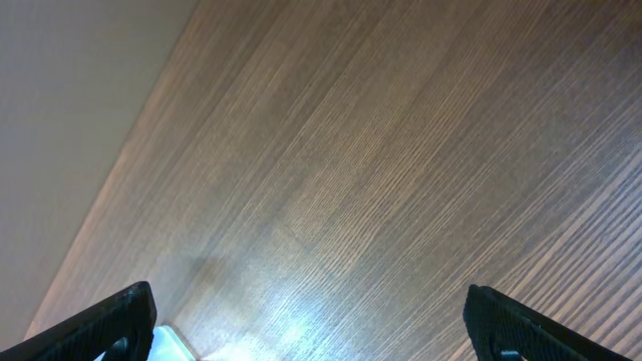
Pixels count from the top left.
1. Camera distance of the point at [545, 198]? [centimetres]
About 27.4cm.
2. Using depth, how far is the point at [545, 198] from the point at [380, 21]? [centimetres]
About 23.4cm.
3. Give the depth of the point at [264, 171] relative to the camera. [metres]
About 0.389m.
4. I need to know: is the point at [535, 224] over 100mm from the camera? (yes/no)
Yes.
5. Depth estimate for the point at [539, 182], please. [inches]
About 10.9in.
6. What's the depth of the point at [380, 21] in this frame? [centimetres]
About 34.5cm.
